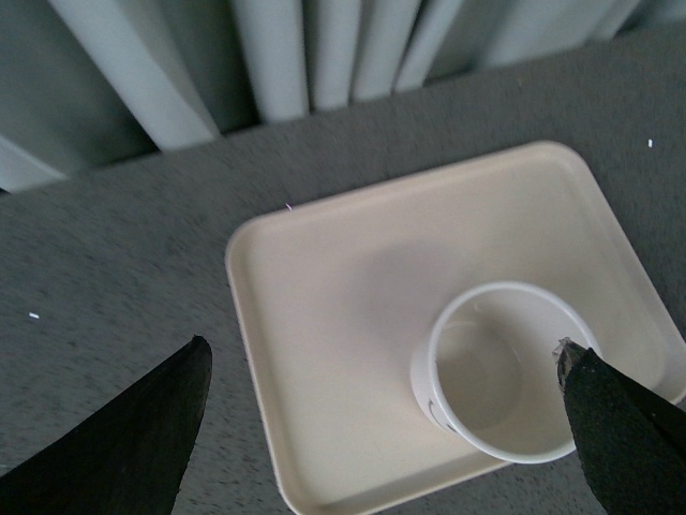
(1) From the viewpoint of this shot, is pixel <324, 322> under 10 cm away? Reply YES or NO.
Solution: NO
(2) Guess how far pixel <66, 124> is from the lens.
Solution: Roughly 33.7 cm
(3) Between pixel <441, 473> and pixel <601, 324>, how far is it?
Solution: Roughly 17.1 cm
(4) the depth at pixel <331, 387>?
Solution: Roughly 31.0 cm
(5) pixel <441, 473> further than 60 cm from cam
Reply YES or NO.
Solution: NO
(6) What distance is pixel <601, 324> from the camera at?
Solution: Roughly 33.1 cm
